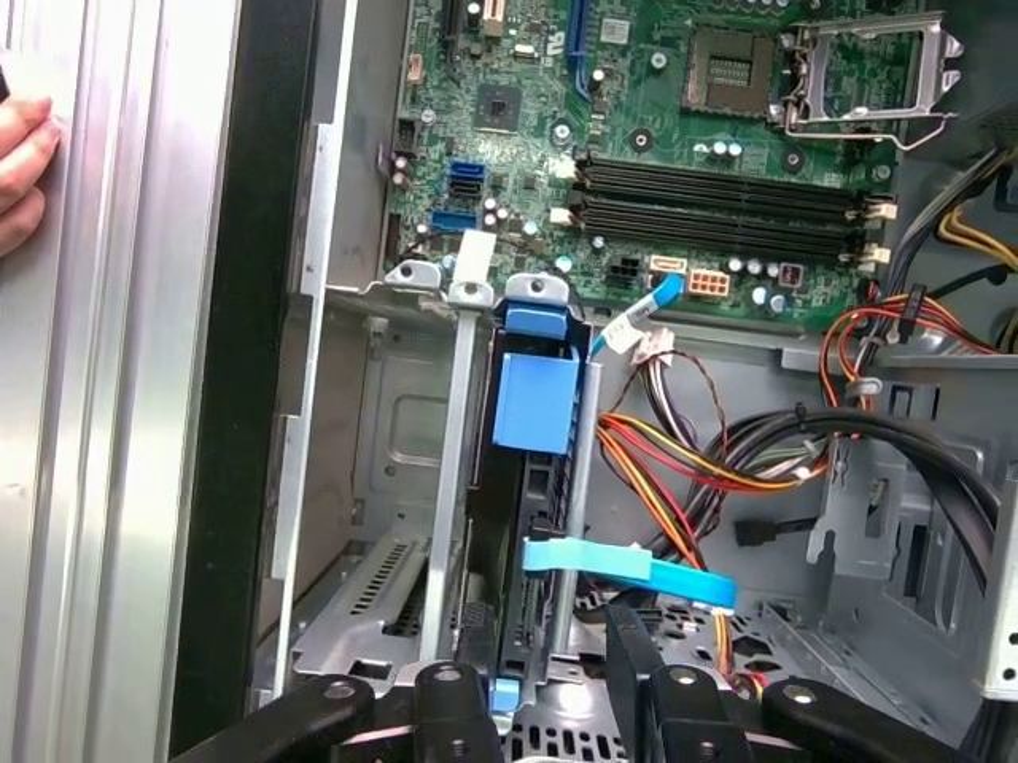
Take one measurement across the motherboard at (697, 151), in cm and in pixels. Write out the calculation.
True size ≈ 24.5 cm
Opposite edges: (397, 124), (894, 169)
Size in the image = √((894 − 397)² + (169 − 124)²) = 499 px
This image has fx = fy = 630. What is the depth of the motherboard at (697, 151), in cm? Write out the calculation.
Depth = focal length × true size ÷ size in the image = 630 × 24.5 ÷ 499 = 30.9 cm
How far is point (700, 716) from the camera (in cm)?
9.5
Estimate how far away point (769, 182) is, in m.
0.304
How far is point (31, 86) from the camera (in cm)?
33.0
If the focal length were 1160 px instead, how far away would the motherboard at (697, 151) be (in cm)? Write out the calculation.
Depth = focal length × true size ÷ size in the image = 1160 × 24.5 ÷ 499 = 57.0 cm
